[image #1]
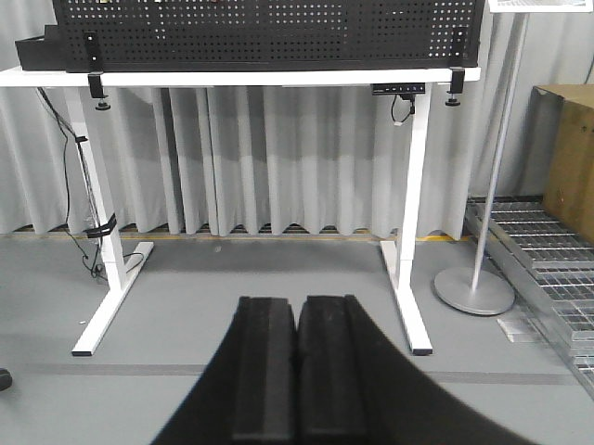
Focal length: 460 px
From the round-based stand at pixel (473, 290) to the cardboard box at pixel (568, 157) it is 0.61 metres.
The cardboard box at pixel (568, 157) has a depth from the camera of 1.71 metres.
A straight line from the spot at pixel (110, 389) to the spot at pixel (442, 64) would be 1.24 metres long.
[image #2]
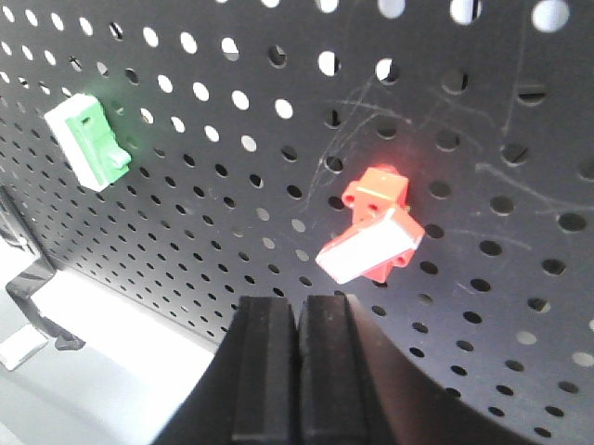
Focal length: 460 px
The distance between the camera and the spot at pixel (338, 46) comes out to 0.13 metres.
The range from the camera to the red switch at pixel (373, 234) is 0.13 metres.
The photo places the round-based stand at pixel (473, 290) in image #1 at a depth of 1.66 metres.
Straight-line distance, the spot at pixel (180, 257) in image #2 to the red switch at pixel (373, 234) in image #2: 0.15 metres.
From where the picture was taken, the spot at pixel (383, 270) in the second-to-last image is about 1.86 metres away.
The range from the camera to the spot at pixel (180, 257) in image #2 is 0.25 metres.
